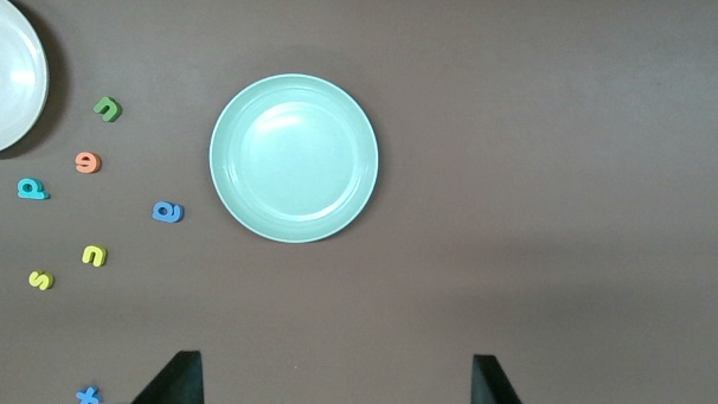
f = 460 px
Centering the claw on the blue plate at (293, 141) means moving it 0.081 m left and 0.081 m up.
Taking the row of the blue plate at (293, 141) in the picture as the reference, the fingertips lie below it.
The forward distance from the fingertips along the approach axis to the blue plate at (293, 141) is 0.408 m.
